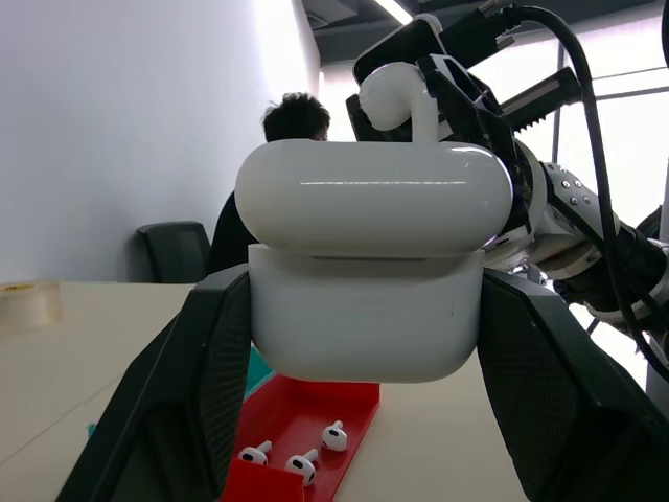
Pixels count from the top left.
Tell me the distance from the viewpoint to the red tray at <315, 402>. I need it in centimeters.
About 36.3 centimeters.
What's the 3D distance the surface at <236, 291> to the red tray at <315, 402> in centimeters?
About 30.8 centimeters.
What's the range from the camera to the surface at <236, 291> in centimeters?
About 8.1 centimeters.
how far is it the surface at <292, 153> to the surface at <423, 323>
I need it in centimeters.
About 4.3 centimeters.
